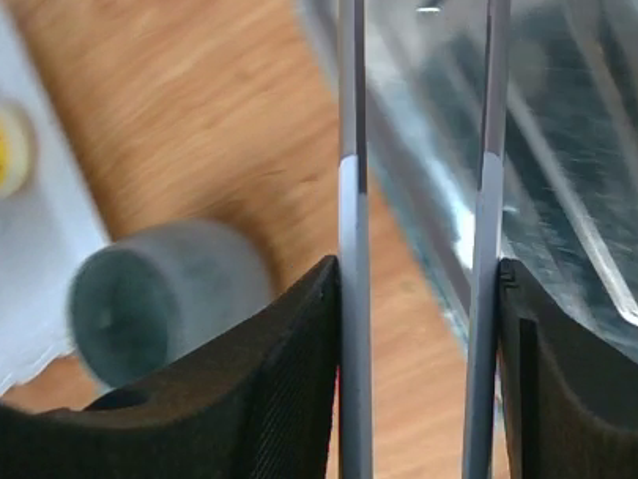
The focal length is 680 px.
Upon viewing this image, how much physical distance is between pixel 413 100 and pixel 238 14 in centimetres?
13.0

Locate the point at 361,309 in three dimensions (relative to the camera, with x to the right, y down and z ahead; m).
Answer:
(0.009, 0.014, 0.142)

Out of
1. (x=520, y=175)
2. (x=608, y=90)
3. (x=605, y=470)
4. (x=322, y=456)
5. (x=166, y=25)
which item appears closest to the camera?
(x=605, y=470)

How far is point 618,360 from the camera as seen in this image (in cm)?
8.7

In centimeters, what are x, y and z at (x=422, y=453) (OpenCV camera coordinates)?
(6.0, 12.1, 38.9)

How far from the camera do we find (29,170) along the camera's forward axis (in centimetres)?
52.9

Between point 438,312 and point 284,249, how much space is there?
0.107m

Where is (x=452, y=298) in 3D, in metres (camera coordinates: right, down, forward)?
(0.072, 0.031, 0.356)

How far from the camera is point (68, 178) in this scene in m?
0.505

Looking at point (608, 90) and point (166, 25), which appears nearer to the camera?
point (608, 90)

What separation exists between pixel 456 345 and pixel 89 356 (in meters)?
0.198

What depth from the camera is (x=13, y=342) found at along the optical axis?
570 mm

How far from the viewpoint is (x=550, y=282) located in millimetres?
332

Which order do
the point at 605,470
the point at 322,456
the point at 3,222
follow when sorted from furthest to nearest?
1. the point at 3,222
2. the point at 322,456
3. the point at 605,470

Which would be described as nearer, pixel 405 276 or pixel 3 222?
pixel 405 276

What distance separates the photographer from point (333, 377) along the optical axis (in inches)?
5.10

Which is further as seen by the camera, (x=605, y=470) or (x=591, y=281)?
(x=591, y=281)

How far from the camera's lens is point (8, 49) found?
1.673 feet

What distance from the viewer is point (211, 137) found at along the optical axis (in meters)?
0.444

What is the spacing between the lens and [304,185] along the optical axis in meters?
0.410

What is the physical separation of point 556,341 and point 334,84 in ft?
1.019

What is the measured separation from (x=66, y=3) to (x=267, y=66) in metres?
0.179

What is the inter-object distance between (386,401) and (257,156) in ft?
0.541
